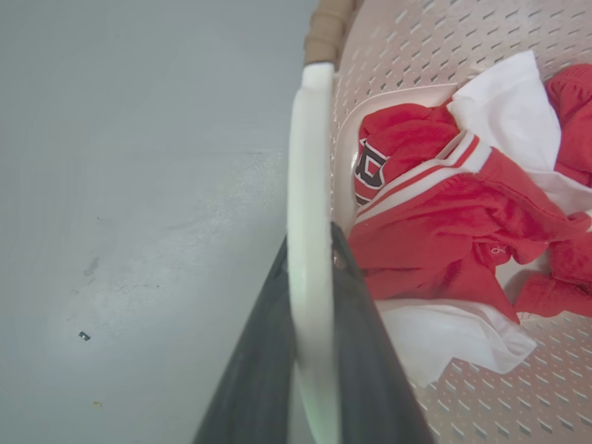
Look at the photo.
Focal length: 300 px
What's the camera depth reading for the surface at column 12, row 179, in inches? Just the number. Answer: 11.3
What depth would a depth sensor at the camera report for the white cloth at pixel column 453, row 341, in inches? Just the number. Answer: 7.2
Which is farther away in this picture, the surface at column 172, row 297 or the surface at column 451, row 321? Answer: surface at column 172, row 297
From the camera, how far is the surface at column 20, row 141, in inches? Just the number. Answer: 11.1
Q: distance between the surface at column 227, row 89 and the surface at column 12, row 179, in inches? Just the number. Answer: 8.6
